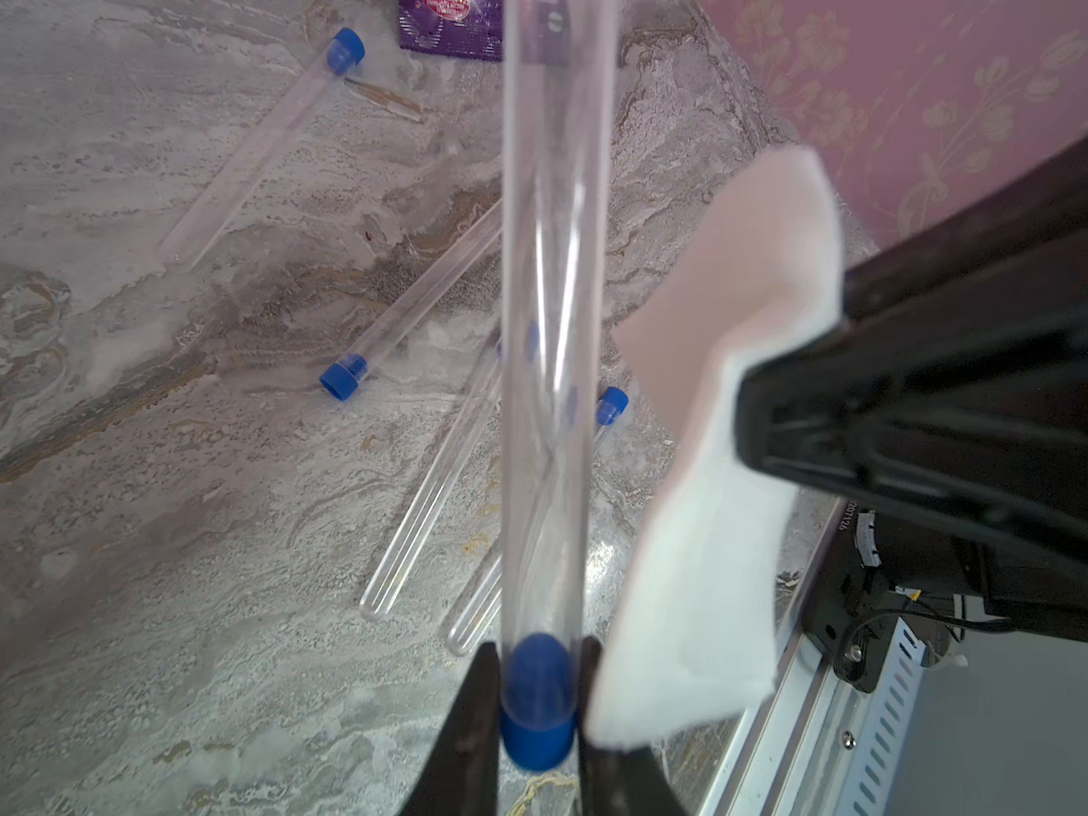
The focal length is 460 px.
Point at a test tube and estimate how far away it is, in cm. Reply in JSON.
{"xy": [198, 230], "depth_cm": 21.3}
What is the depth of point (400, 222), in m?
0.261
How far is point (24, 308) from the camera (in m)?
0.189
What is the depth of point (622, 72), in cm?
35.7
